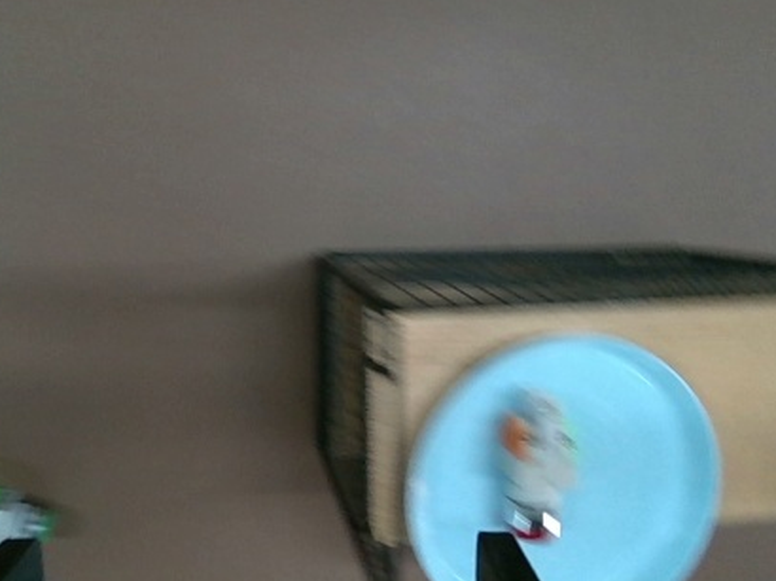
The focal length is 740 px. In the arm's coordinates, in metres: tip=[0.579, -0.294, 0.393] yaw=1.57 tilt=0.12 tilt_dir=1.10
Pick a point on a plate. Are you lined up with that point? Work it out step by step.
Plate: pixel (644, 466)
Where the gripper would land: (238, 282)
Offset right in the picture ≈ 0.234 m
Offset up in the picture ≈ -0.094 m
Picture right, in the arm's axes = (cos(yaw), sin(yaw)) = (cos(1.57), sin(1.57)) = (0.001, 1.000)
Picture up, in the arm's axes = (-sin(yaw), cos(yaw)) = (-1.000, 0.001)
Move = offset right × picture right + offset up × picture up = 0.234 × (0.001, 1.000) + (-0.094) × (-1.000, 0.001) = (0.094, 0.234) m
New position = tip + move = (0.579, -0.294) + (0.094, 0.234) = (0.673, -0.060) m
Distance to move = √(0.094² + 0.234²) = 0.252 m
Lined up (within 0.02 m)? 0.252 ≥ 0.02, so no
